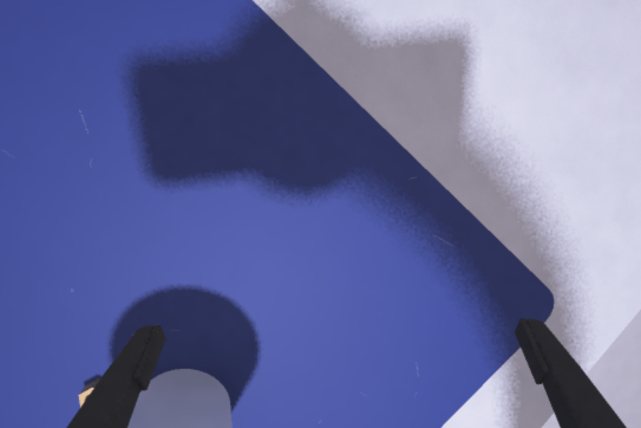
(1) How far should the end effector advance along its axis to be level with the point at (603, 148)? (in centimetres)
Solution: 15.8 cm.
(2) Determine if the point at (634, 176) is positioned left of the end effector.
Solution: No.
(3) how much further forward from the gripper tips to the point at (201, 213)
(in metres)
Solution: 0.110 m.
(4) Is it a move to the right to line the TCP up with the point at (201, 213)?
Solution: No.
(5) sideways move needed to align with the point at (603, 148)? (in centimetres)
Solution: 16.7 cm right.
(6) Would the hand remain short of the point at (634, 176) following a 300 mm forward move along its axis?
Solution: No.
